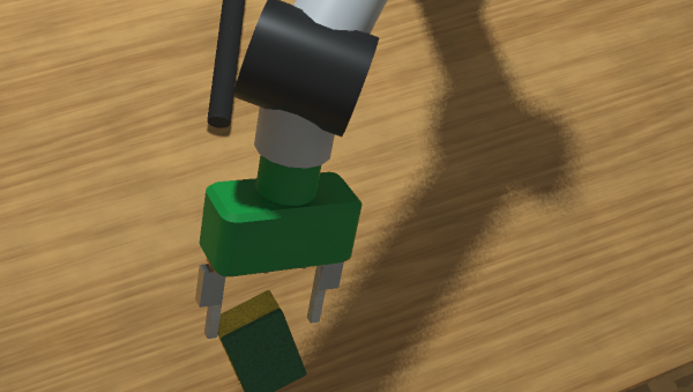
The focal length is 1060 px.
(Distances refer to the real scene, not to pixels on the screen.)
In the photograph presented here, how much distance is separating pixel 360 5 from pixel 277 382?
35.4 cm

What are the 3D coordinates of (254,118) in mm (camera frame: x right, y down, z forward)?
(-99, -84, 1141)

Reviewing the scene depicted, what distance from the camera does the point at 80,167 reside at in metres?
1.077

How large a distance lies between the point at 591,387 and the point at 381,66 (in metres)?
0.416

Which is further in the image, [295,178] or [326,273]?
[326,273]

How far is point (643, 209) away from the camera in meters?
1.196

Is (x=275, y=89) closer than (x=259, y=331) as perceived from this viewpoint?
Yes

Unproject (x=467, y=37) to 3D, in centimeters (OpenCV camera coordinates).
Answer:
(14.1, -18.5, 124.2)

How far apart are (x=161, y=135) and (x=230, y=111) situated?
0.077m

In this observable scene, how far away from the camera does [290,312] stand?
106.1 centimetres

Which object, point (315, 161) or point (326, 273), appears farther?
point (326, 273)

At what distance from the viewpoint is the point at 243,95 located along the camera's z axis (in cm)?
77.8

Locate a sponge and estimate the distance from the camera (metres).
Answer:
(260, 346), 0.909 metres

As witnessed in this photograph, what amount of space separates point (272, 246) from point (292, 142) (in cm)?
9.4

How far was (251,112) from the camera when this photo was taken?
1.143 m

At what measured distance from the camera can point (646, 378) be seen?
1.113 metres

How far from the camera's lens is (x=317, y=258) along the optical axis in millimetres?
864

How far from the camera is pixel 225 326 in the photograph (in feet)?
2.946
